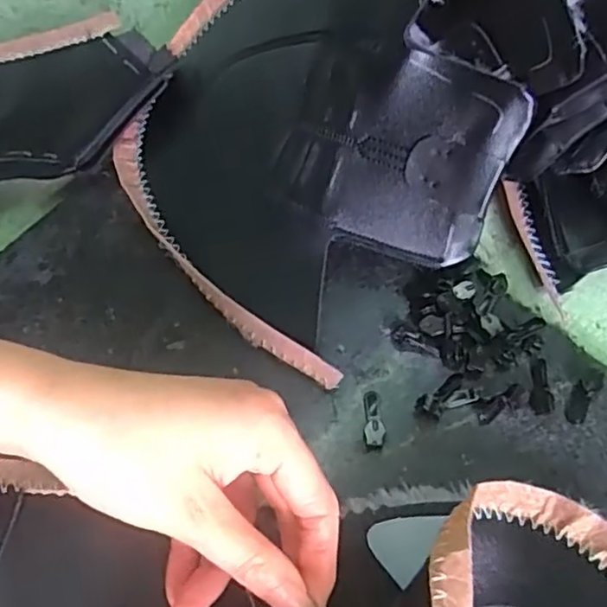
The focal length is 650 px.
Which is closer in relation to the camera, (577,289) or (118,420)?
(118,420)

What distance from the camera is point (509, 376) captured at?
1.045 ft

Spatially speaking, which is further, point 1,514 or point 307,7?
point 307,7

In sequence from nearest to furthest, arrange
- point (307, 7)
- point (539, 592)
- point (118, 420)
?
point (118, 420)
point (539, 592)
point (307, 7)

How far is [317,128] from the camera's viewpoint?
329 mm

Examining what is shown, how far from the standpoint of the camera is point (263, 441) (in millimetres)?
237

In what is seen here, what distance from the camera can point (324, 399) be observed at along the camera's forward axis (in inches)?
12.69

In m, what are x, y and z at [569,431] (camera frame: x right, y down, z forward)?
(0.127, 0.061, 0.310)

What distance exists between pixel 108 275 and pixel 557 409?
0.24 metres

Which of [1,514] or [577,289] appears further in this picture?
[577,289]

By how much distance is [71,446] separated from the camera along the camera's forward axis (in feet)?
0.73

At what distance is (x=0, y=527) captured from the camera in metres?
0.28

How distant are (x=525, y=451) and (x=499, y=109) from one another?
0.523 feet

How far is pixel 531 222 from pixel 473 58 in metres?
0.12

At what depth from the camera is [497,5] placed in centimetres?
28.5

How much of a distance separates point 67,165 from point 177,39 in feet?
0.34

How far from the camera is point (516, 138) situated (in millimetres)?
297

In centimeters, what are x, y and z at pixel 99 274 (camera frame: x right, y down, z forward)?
(-11.2, -1.6, 35.7)

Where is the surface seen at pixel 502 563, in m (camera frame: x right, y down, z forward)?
(0.084, 0.109, 0.274)

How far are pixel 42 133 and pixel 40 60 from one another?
0.190 ft

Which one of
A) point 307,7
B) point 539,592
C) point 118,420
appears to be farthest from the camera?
point 307,7

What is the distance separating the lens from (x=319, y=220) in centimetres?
33.2

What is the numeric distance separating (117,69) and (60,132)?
0.05 m
